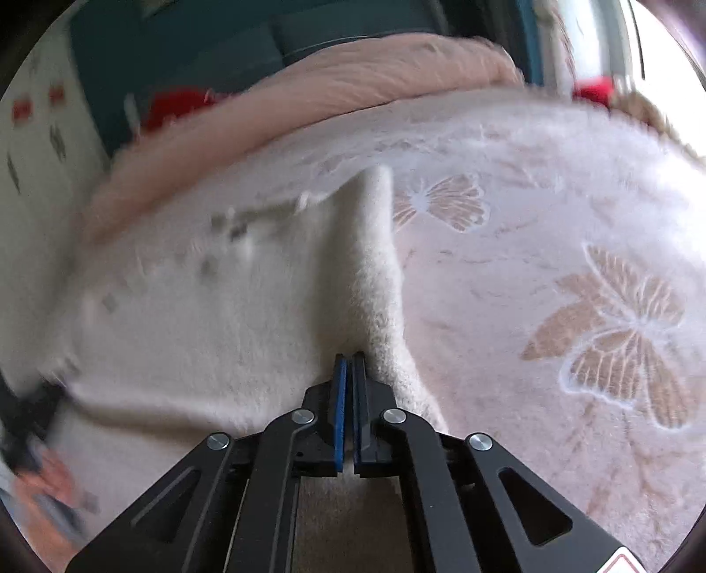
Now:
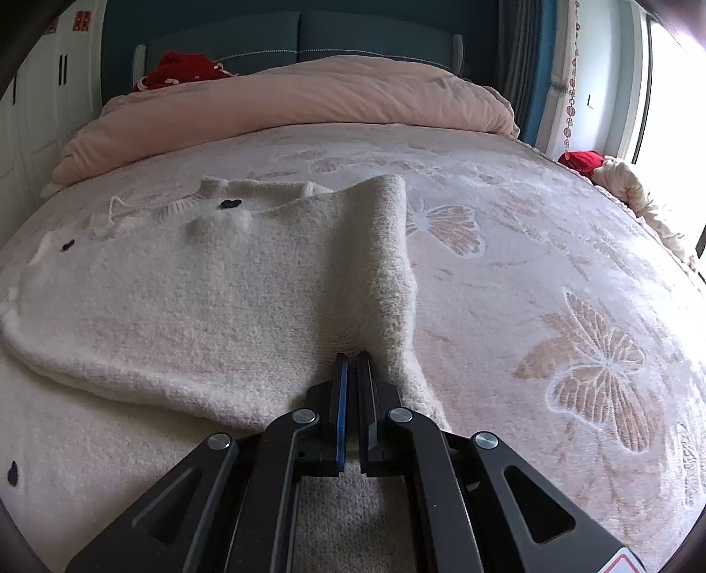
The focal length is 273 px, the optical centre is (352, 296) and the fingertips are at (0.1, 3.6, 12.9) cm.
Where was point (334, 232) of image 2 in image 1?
[322, 241]
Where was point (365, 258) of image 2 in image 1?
[346, 262]
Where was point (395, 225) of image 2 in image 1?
[374, 220]
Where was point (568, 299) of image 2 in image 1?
[590, 254]
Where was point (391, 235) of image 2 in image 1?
[370, 232]
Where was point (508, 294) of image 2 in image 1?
[516, 263]
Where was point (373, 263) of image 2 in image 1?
[354, 266]
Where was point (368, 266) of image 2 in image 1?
[349, 269]
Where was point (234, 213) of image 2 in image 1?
[239, 243]
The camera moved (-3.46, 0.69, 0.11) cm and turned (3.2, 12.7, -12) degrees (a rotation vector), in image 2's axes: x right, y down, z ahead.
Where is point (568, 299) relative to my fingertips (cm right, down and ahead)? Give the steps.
Match in image 1: (590, 254)
Lens distortion: noticeable, but triangulation still works here
Corrected for the turn = (590, 254) rotated by (-3.2, -12.7, 12) degrees = (501, 312)
Shift in x = 501 − 568 = -67 px
Pixels from centre = 501 − 352 = 149 px
Depth = (focal length × move right − pixels from centre × move ahead) ÷ shift = (273 × (-3.46) − 149 × 0.11) ÷ (-67) = (-944.58 − 16.39) ÷ (-67) = -960.97 ÷ (-67) = 14.3 cm
Right of the camera ≈ 14.9 cm
Down from the camera ≈ 0.2 cm
From the fingertips = (right, down, depth) − fingertips = (14.9, 0.2, 14.3) − (0.1, 3.6, 12.9) = (14.8, -3.4, 1.4) cm
If I closed now, would that point be between the fingertips? no
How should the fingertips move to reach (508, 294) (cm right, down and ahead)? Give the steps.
Match in image 1: (516, 263)
Lens distortion: noticeable, but triangulation still works here
Corrected for the turn = (516, 263) rotated by (-3.2, -12.7, 12) degrees = (444, 306)
Shift in x = 444 − 508 = -64 px
Pixels from centre = 444 − 352 = 92 px
Depth = (focal length × move right − pixels from centre × move ahead) ÷ shift = (273 × (-3.46) − 92 × 0.11) ÷ (-64) = (-944.58 − 10.12) ÷ (-64) = -954.7 ÷ (-64) = 14.9 cm
Right of the camera ≈ 9.7 cm
Down from the camera ≈ -0.1 cm
From the fingertips = (right, down, depth) − fingertips = (9.7, -0.1, 14.9) − (0.1, 3.6, 12.9) = (9.6, -3.7, 2.0) cm
If I closed now, would that point be between the fingertips? no
